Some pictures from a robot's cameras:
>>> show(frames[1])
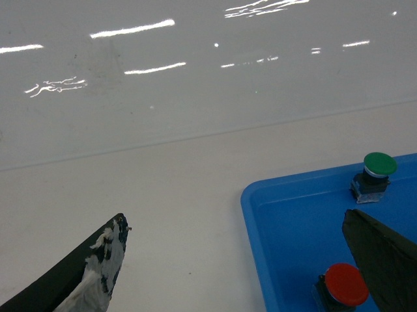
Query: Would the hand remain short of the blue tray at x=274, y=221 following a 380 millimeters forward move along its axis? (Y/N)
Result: N
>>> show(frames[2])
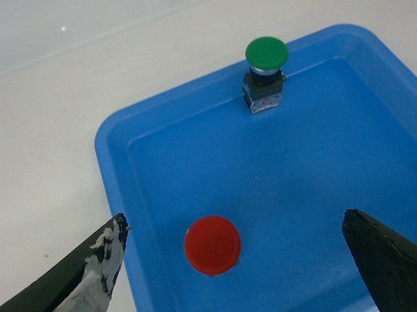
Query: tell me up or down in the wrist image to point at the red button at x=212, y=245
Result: down
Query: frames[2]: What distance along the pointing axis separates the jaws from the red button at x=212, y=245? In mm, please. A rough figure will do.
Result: 47 millimeters
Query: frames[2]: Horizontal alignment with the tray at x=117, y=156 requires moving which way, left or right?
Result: left
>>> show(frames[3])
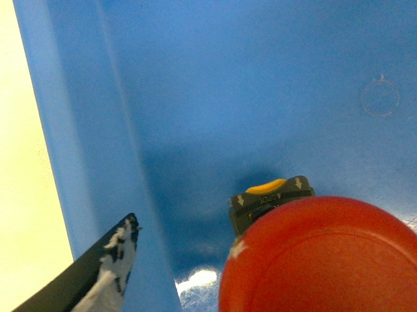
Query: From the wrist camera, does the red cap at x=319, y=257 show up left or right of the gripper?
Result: right
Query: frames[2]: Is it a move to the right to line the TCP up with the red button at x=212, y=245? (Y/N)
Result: N
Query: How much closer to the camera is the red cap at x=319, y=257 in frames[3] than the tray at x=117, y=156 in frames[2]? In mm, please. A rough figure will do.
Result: 211 millimeters
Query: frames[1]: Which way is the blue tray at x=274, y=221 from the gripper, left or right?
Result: right
